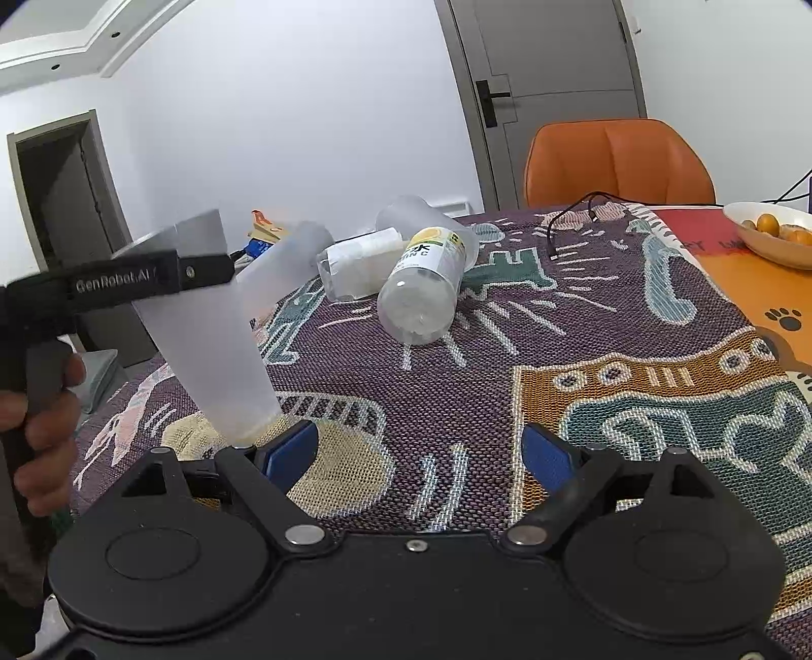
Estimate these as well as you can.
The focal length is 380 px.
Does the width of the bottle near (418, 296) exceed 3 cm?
yes
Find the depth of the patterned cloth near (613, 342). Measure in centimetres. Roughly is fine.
24 cm
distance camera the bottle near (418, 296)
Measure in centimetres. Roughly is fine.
28 cm
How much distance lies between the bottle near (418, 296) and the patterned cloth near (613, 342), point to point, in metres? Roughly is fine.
0.15 m
